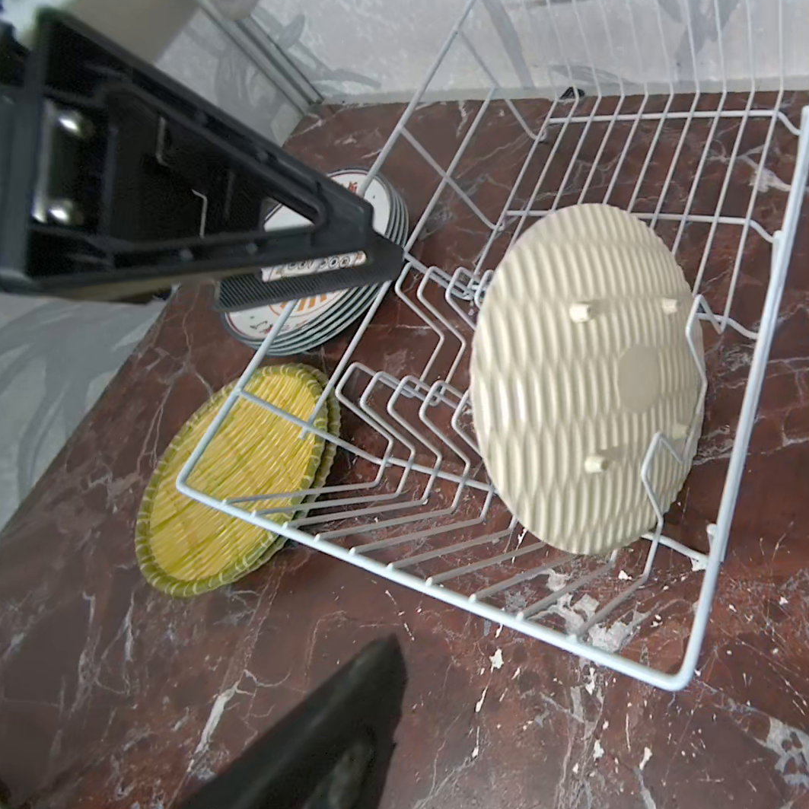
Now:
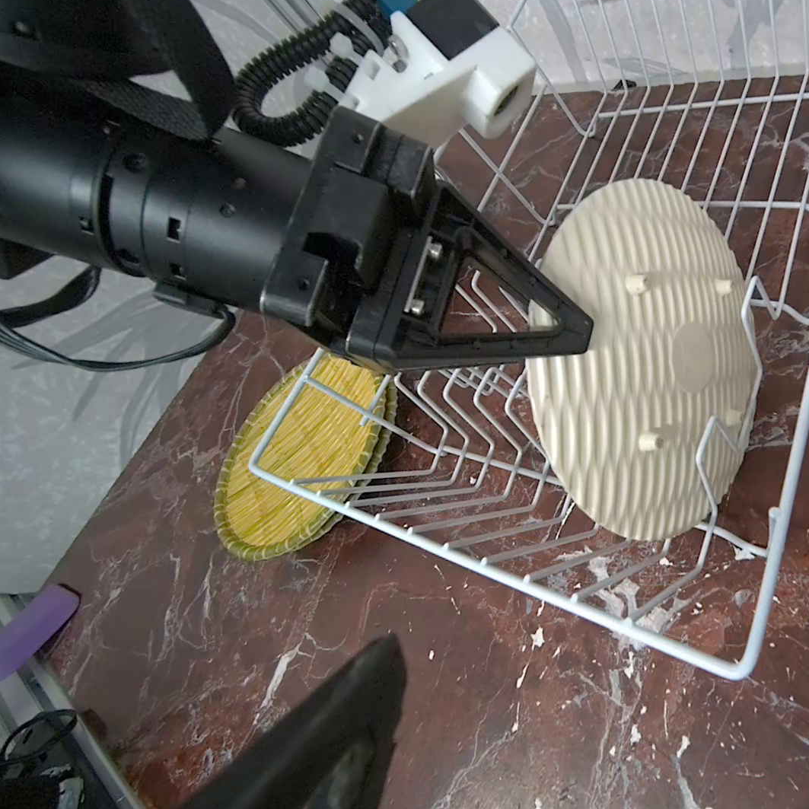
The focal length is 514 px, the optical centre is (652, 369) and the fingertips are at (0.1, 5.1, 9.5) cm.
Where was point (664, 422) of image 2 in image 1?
[609, 444]
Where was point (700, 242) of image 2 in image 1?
[646, 263]
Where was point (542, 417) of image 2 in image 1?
[487, 447]
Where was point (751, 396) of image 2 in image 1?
[697, 409]
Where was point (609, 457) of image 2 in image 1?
[556, 482]
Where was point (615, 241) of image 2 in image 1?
[559, 270]
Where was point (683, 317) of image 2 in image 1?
[628, 340]
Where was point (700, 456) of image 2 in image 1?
[646, 470]
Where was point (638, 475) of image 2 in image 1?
[585, 496]
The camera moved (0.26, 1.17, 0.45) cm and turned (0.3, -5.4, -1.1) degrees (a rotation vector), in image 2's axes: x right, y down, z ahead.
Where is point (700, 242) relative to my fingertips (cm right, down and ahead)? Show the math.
Same point in image 1: (646, 263)
Lens distortion: small, but non-square pixels can throw off triangulation
Depth by eye ≈ 28.2 cm
Right of the camera ≈ 2.6 cm
Down from the camera ≈ -6.5 cm
From the fingertips = (right, down, depth) - fingertips = (2.6, -6.5, 28.2) - (0.1, 5.1, 9.5) = (2.5, -11.6, 18.7) cm
Would the fingertips close on that exact spot? no
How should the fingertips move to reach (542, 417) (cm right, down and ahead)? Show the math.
Same point in image 1: (487, 447)
Lens distortion: small, but non-square pixels can throw off triangulation
Depth by eye ≈ 22.4 cm
Right of the camera ≈ -4.8 cm
Down from the camera ≈ 1.9 cm
From the fingertips = (right, down, depth) - fingertips = (-4.8, 1.9, 22.4) - (0.1, 5.1, 9.5) = (-4.9, -3.2, 12.9) cm
Would the fingertips close on that exact spot? no
